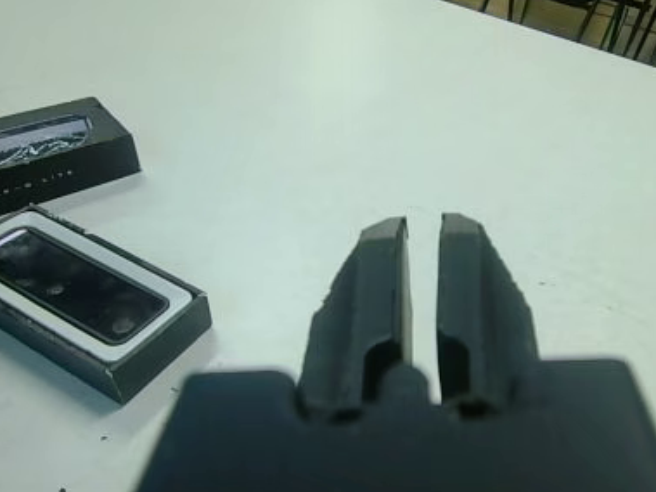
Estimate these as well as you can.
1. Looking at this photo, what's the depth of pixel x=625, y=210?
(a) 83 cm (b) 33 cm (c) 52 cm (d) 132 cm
(b)
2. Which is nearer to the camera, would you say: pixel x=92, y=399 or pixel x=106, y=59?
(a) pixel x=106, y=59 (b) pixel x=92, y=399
(b)
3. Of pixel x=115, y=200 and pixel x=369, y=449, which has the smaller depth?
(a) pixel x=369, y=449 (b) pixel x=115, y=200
(a)
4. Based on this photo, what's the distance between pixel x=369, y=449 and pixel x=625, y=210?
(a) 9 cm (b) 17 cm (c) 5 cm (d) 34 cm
(d)
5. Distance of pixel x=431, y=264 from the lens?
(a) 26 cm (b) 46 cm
(a)
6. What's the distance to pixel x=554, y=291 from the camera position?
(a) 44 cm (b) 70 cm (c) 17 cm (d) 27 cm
(d)
